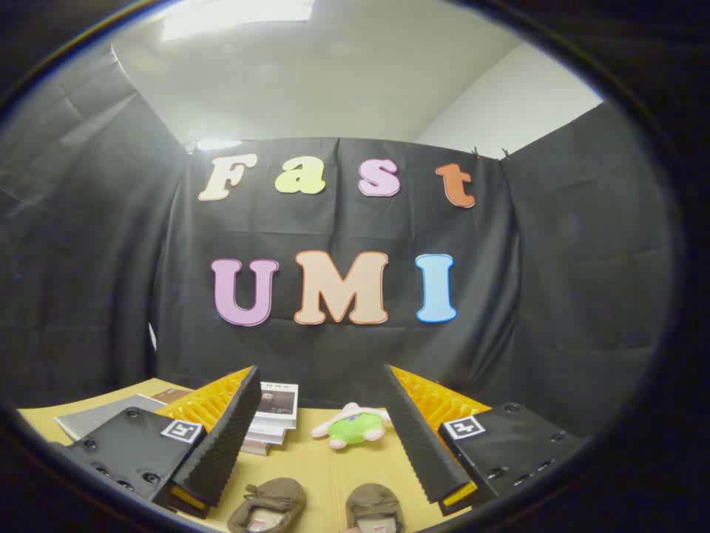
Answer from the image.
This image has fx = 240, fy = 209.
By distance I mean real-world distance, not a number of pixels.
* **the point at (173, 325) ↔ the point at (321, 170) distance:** 111.6 cm
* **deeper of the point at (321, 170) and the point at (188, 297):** the point at (321, 170)
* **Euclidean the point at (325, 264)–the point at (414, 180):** 63.7 cm
